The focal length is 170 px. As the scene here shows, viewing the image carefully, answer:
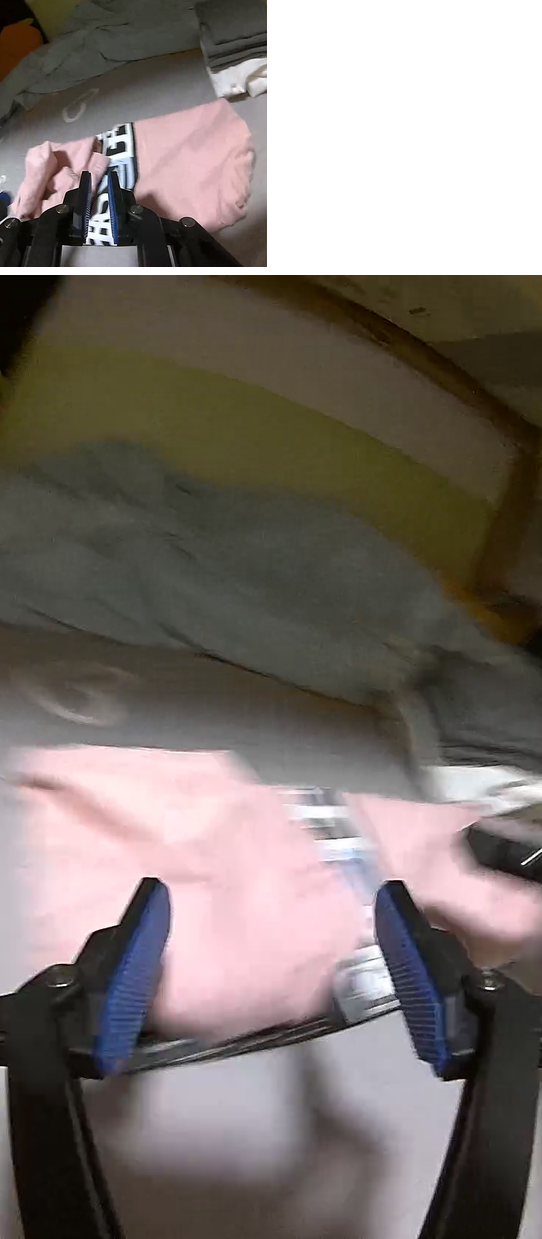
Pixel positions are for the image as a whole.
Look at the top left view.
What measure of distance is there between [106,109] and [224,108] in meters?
0.23

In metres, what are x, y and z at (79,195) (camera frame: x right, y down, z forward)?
(-0.029, 0.036, 0.088)

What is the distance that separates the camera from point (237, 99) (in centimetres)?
20.6

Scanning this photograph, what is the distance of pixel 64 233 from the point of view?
6.3 cm

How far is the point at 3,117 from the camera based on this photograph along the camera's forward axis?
0.64 metres

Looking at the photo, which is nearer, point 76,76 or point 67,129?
point 67,129

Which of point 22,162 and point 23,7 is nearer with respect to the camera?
point 22,162

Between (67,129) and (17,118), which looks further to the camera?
(17,118)

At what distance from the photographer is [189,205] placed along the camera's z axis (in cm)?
13.4

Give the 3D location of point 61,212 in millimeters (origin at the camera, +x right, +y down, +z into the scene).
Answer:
(-33, 39, 70)

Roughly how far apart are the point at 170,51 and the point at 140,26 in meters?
0.13

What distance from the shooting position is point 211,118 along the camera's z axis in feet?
0.60

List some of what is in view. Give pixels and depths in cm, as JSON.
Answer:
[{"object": "pink shirt", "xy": [190, 167], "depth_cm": 15.6}]

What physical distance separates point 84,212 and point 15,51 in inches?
42.31

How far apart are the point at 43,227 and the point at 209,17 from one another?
1.031 feet

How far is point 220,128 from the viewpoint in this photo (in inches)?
6.33

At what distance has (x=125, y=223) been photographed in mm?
75

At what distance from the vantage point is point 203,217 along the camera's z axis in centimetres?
12.0
